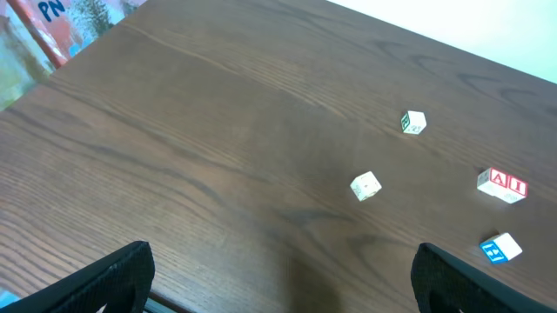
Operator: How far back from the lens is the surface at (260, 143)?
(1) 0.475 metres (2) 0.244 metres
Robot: (1) 0.475 metres
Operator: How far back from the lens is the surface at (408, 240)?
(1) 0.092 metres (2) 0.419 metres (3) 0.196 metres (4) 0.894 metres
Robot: (2) 0.419 metres
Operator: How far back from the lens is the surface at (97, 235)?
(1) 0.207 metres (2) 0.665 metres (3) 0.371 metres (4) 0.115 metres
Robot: (3) 0.371 metres
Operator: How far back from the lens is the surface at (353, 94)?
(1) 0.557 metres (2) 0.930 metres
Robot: (1) 0.557 metres
